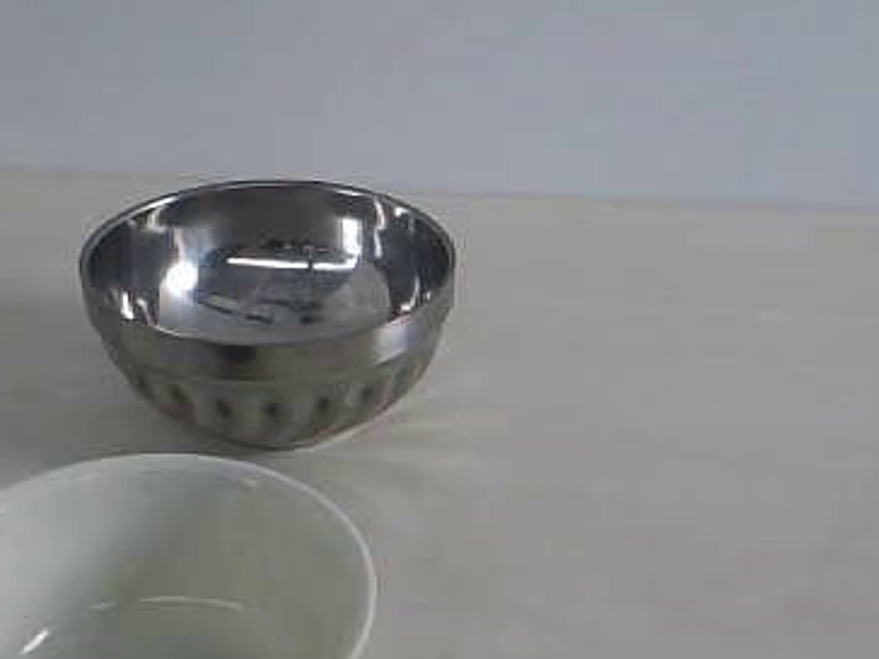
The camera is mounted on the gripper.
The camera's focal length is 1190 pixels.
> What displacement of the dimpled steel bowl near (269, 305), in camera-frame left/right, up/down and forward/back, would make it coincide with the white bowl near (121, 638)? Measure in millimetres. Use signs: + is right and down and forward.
(-27, +122, -113)
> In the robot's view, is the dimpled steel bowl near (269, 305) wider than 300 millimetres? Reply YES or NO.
NO.
